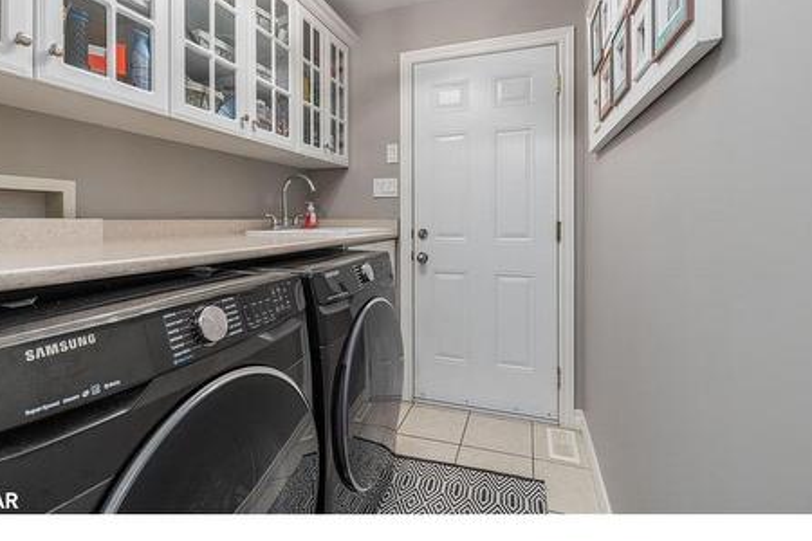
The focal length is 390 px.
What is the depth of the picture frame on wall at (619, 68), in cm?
112.9
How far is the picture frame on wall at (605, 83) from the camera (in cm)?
136.3
